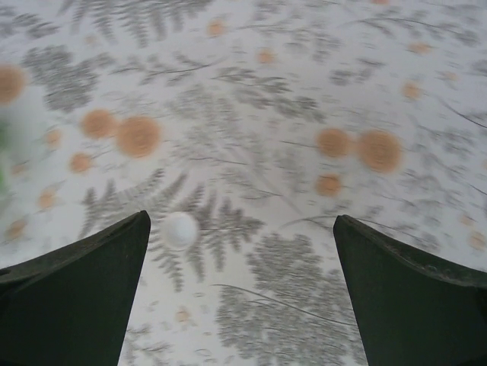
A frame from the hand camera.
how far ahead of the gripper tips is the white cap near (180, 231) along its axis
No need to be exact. 2 inches from the fingertips.
